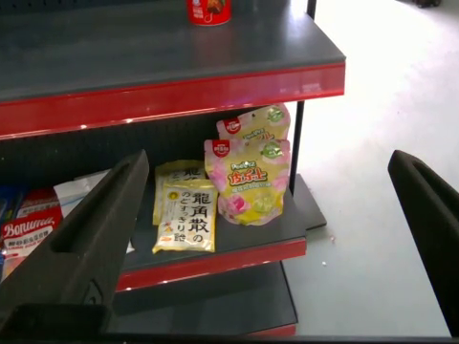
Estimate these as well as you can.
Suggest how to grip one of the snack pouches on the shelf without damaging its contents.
Pinch its top edge gently.
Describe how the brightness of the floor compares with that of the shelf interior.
The floor is much brighter.
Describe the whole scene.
A dark shelving unit with red front edges stands on a pale, shiny floor. Colorful packets with Japanese writing are on the middle shelf, and the bottom of a red can is visible on the shelf above. Two dark gripper fingers reach in from the left and right sides of the view.
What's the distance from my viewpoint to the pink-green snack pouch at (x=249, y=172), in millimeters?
654 mm
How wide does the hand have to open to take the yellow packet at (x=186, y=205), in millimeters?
120 mm
